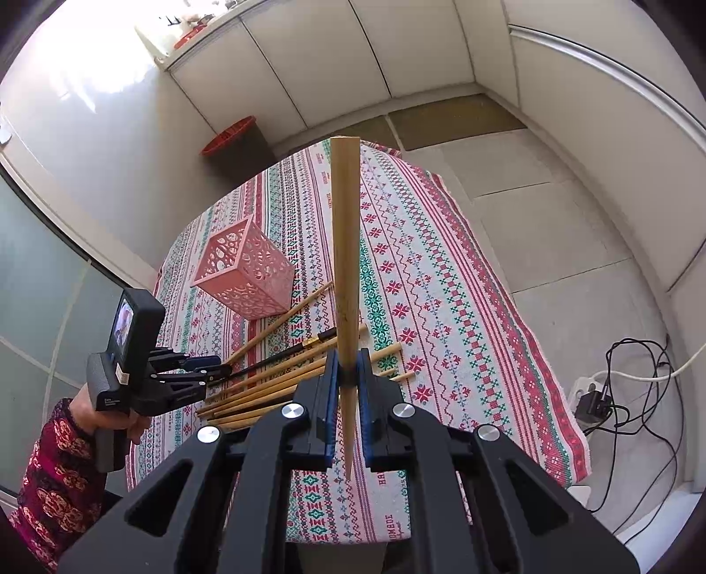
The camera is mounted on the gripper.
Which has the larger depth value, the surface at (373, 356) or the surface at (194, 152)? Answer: The surface at (194, 152).
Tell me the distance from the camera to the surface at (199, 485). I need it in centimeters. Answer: 4.4 centimetres.
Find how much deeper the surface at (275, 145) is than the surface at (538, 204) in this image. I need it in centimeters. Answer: 59.0 centimetres.
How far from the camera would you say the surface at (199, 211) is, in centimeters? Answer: 87.2 centimetres.
